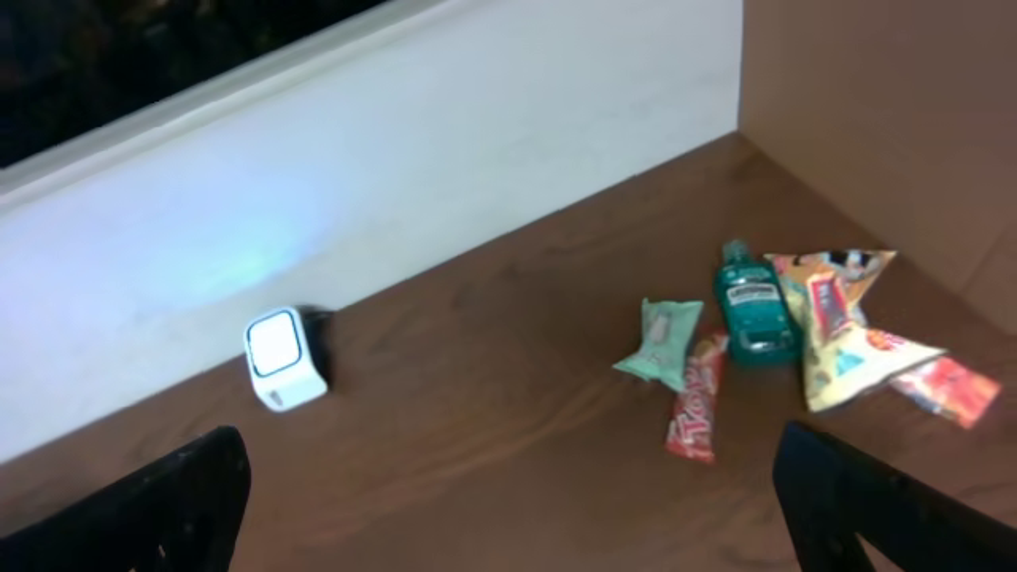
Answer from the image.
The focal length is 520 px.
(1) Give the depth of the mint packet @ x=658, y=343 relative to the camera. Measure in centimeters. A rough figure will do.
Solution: 63 centimeters
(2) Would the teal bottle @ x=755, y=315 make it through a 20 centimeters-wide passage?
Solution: yes
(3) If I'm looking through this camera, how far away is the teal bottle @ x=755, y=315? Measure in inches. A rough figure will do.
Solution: 24 inches
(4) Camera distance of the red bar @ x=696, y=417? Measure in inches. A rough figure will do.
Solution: 23 inches
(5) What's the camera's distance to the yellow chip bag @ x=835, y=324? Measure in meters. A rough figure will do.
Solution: 0.55 meters
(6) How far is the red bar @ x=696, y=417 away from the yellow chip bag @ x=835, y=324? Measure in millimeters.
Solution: 178 millimeters
